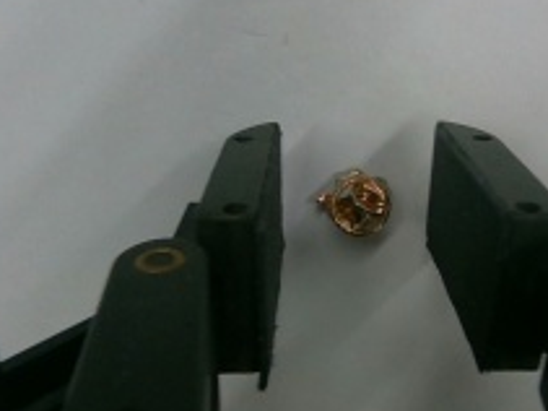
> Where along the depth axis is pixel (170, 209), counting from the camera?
4.8 in
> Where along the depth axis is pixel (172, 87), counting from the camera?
4.7 in
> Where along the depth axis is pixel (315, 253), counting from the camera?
4.7 in
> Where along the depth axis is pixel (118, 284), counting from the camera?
2.8 in
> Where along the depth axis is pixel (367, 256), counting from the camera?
4.6 in
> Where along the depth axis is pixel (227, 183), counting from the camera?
3.3 in
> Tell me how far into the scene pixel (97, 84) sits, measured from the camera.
4.8 in
